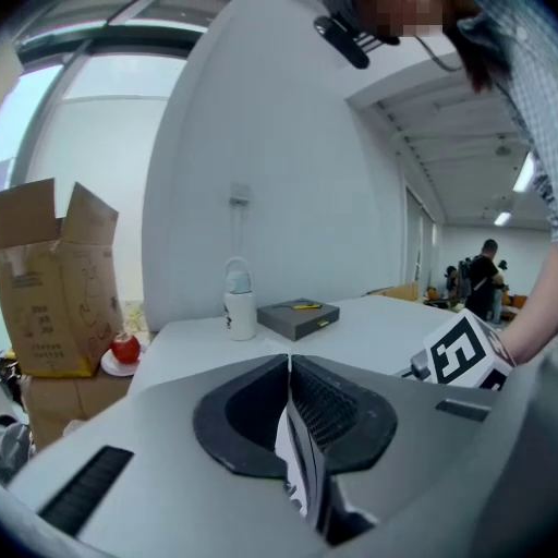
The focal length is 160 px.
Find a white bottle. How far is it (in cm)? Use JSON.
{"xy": [240, 301], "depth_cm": 40.8}
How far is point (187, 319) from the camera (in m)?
0.579
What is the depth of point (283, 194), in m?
0.745
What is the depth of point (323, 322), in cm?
50.2
